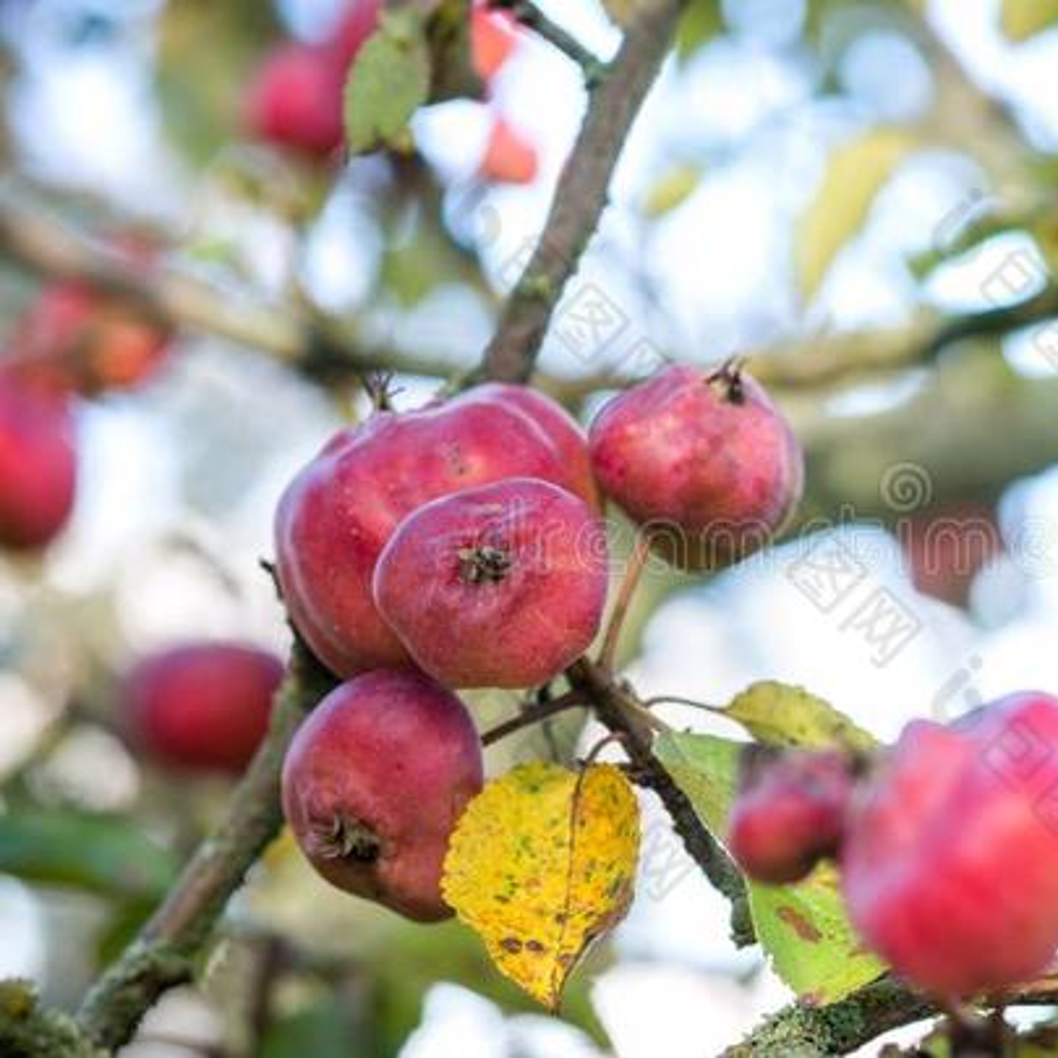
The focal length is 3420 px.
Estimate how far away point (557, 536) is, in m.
0.574
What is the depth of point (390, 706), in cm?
59.6
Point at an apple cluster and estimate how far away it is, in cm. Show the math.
Location: (484, 586)
Edges: (286, 811), (724, 367)
Size in pixels = sqrt((724 - 286)**2 + (811 - 367)**2) = 624 px
Physical size ~ 11.0 cm
Distance = focal length * physical size / size in pixels = 3420 * 11.0 / 624 = 60.3 cm
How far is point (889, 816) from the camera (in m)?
0.435
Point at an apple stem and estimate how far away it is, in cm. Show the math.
Location: (623, 602)
Edges: (604, 667), (643, 536)
Size in pixels = sqrt((643 - 604)**2 + (667 - 536)**2) = 137 px
Physical size ~ 2.5 cm
Distance = focal length * physical size / size in pixels = 3420 * 2.5 / 137 = 62.4 cm
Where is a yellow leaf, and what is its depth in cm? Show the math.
Location: (544, 868)
Edges: (510, 975), (573, 771)
Size in pixels = sqrt((573 - 510)**2 + (975 - 771)**2) = 214 px
Physical size ~ 3.7 cm
Distance = focal length * physical size / size in pixels = 3420 * 3.7 / 214 = 59.1 cm
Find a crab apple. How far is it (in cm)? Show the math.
Location: (385, 497)
Edges: (288, 609), (515, 395)
Size in pixels = sqrt((515 - 288)**2 + (609 - 395)**2) = 312 px
Physical size ~ 5.6 cm
Distance = focal length * physical size / size in pixels = 3420 * 5.6 / 312 = 61.4 cm
